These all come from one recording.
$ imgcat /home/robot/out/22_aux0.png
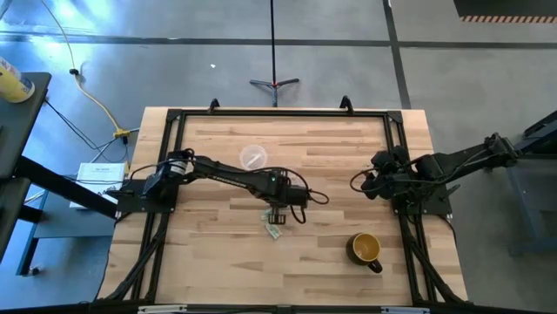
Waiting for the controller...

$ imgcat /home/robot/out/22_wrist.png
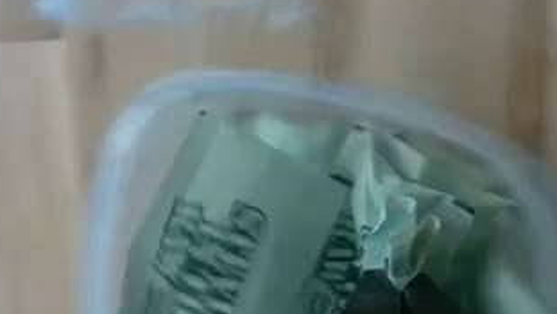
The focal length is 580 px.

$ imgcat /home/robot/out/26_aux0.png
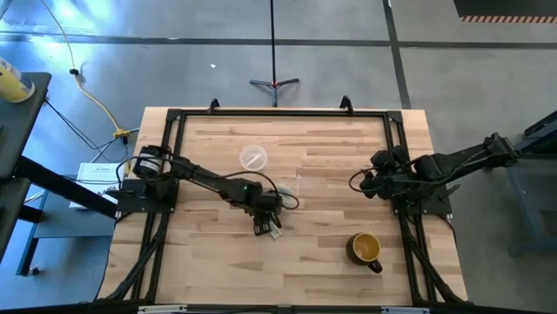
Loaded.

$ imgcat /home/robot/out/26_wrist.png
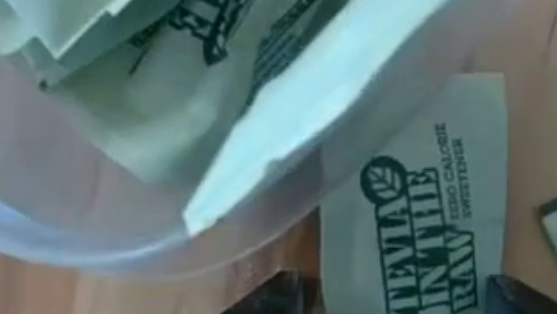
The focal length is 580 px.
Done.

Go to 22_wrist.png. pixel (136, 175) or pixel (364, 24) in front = Pixel (364, 24).
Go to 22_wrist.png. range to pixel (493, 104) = 138 mm.
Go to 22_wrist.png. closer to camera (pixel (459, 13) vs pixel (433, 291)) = Pixel (433, 291).
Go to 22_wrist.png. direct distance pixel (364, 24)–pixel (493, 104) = 38 mm.
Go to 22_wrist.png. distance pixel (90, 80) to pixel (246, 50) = 48 mm.
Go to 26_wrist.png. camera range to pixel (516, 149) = 104 mm.
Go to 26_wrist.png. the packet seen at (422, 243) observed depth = 103 mm.
